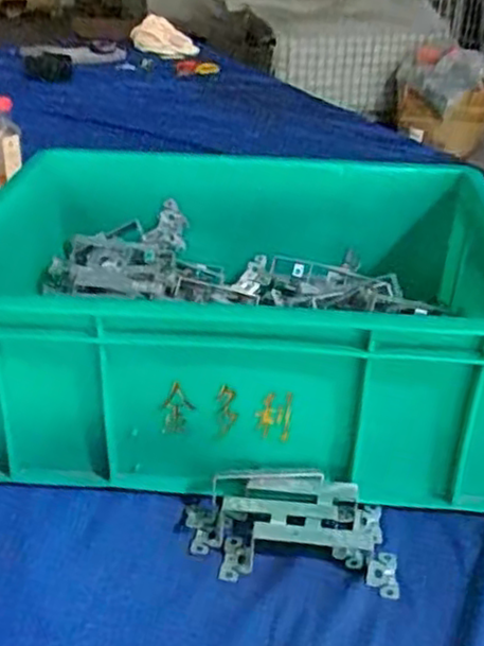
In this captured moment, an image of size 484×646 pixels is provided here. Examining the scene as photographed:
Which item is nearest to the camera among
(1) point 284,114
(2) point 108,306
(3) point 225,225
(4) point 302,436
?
(2) point 108,306

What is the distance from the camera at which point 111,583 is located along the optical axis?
1.449 ft

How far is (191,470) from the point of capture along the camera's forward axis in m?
0.483

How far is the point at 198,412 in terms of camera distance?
1.503 feet

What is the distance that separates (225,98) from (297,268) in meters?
0.958

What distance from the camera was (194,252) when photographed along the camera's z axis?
2.348ft

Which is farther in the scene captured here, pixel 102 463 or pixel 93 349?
pixel 102 463

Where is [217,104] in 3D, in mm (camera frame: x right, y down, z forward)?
(-50, -457, 1518)

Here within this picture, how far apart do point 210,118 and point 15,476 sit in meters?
1.163

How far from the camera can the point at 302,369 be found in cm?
43.2

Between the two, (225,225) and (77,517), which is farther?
(225,225)

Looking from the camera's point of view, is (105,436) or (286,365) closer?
(286,365)

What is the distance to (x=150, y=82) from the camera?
1534 millimetres

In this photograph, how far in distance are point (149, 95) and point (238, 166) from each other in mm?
924

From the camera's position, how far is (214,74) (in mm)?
1565

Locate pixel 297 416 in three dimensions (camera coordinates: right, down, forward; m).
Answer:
(0.035, 0.059, 0.456)

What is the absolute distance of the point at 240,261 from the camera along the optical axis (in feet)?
2.372

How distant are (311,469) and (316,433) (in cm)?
2.9

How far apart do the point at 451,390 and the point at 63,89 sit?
128.2 centimetres

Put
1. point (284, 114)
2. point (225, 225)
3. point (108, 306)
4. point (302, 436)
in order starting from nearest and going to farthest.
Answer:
point (108, 306), point (302, 436), point (225, 225), point (284, 114)

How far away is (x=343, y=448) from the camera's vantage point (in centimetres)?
46.6

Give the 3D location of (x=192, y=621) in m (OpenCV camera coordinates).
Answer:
(-0.029, 0.174, 0.420)

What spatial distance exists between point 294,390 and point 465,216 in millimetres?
276
